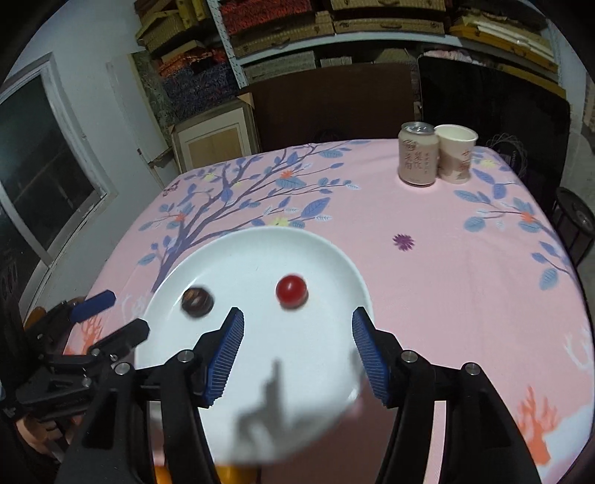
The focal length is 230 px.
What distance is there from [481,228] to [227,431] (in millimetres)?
369

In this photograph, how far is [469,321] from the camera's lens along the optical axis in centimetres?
17.1

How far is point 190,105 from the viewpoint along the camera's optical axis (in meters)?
1.182

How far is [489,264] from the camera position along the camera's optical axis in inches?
7.79

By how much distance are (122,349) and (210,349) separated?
0.091 meters

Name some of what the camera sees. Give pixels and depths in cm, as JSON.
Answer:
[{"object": "white plate", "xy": [260, 246], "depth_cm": 27.7}, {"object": "glossy red fruit", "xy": [291, 290], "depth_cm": 21.3}]

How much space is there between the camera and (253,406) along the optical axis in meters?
0.168

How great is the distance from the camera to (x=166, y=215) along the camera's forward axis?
1.467ft

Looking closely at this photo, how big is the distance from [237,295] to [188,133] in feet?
4.569

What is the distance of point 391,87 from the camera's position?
2.659 feet

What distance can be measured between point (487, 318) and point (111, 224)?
1.565 m

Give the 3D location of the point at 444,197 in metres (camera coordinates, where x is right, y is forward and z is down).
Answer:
(0.218, 0.287, -0.084)

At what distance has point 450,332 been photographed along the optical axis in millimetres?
172

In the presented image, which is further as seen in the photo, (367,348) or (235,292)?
(235,292)

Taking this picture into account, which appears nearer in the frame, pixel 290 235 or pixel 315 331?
pixel 315 331

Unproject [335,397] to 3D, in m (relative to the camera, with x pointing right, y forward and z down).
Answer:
(0.028, 0.147, 0.107)

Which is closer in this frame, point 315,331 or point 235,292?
point 315,331

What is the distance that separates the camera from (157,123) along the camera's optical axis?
114.9cm
